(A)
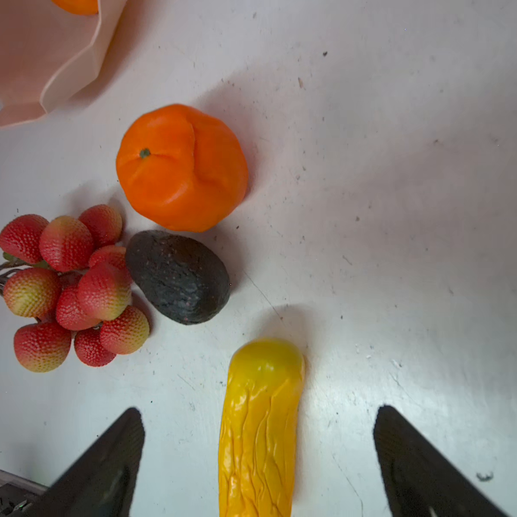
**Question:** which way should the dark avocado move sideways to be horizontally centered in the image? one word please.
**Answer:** Right

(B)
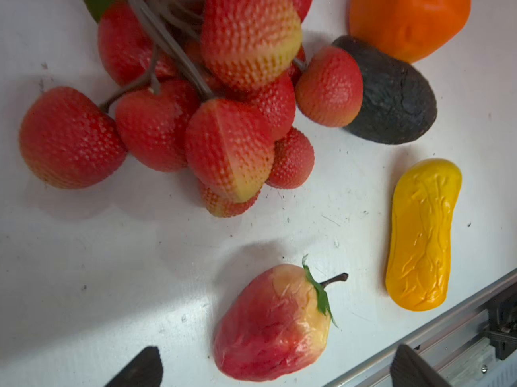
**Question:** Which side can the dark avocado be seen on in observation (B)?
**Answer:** Right

